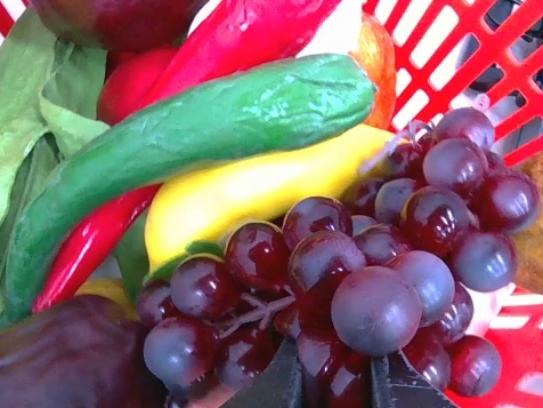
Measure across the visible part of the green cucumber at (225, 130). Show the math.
True size ~ 13.6 cm
Edges: (8, 255), (351, 58)
Apparent size = sqrt((351 - 8)**2 + (255 - 58)**2) = 396 px
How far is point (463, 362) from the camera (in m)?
0.146
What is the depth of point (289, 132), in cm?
15.2
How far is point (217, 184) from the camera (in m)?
0.159
